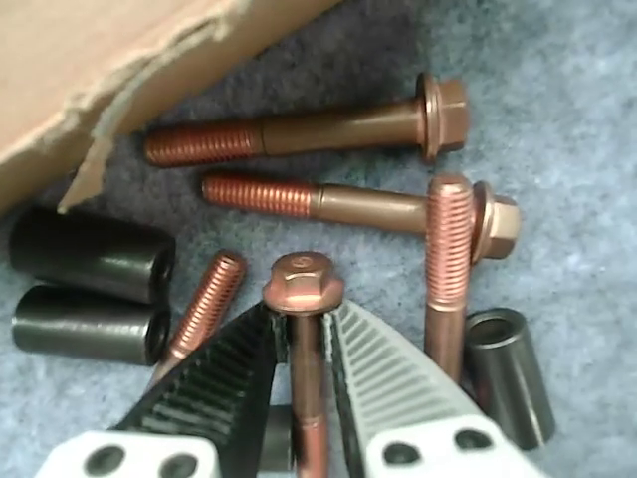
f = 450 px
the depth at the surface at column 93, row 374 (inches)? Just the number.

5.3

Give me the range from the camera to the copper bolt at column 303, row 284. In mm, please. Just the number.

109

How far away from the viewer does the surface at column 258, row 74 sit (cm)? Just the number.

11.0

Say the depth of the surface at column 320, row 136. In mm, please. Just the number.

104

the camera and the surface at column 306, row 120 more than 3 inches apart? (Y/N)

Y

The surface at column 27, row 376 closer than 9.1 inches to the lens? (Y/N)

Y

